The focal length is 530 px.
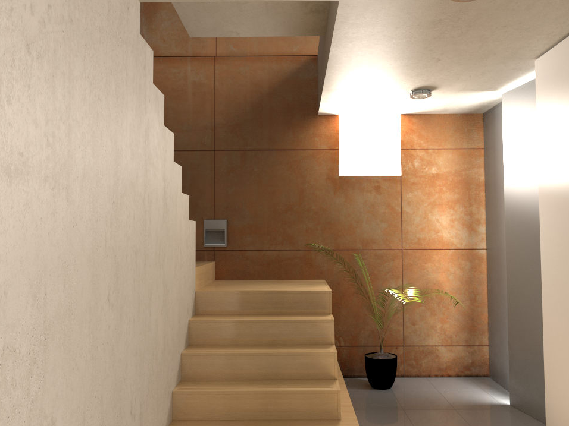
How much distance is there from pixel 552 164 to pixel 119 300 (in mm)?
2668

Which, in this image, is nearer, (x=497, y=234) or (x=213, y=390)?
(x=213, y=390)

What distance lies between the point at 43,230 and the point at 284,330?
2.43 m

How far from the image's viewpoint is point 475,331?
5007 millimetres

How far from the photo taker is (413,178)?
508cm

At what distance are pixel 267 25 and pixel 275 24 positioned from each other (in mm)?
64

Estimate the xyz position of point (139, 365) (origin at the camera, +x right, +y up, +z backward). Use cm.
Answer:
(-72, -76, -262)

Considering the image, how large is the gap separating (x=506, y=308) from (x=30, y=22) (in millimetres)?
4250

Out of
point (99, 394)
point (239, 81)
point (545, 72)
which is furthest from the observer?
point (239, 81)

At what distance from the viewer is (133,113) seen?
2540 millimetres

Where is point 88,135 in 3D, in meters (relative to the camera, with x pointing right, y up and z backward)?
(-0.73, 0.29, -1.99)

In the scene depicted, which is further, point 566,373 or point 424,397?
point 424,397

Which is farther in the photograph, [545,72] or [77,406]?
[545,72]

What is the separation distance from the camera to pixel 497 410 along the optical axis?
13.2ft

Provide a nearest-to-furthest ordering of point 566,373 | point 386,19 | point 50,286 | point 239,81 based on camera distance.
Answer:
point 50,286
point 386,19
point 566,373
point 239,81

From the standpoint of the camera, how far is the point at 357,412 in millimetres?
4030

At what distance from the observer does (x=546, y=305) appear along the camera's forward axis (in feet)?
11.0

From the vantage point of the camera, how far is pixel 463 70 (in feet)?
12.3

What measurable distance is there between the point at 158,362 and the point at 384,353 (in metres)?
2.36

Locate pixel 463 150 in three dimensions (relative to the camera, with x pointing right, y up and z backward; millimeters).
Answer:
(1732, 605, -5081)

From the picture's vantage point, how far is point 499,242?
4.71 metres

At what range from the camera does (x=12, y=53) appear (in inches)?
57.2

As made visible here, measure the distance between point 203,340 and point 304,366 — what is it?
77 cm
